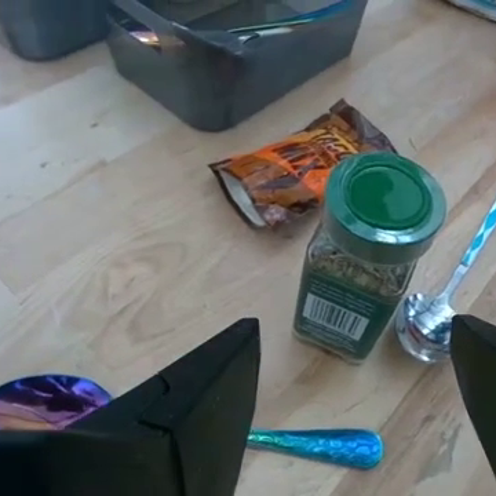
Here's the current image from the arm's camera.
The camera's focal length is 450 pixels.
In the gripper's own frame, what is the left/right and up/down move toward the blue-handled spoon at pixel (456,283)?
0.078 m to the right; 0.055 m down

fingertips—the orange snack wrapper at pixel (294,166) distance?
0.187 m

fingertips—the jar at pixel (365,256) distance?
0.054 m

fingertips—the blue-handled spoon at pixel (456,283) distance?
0.181 m

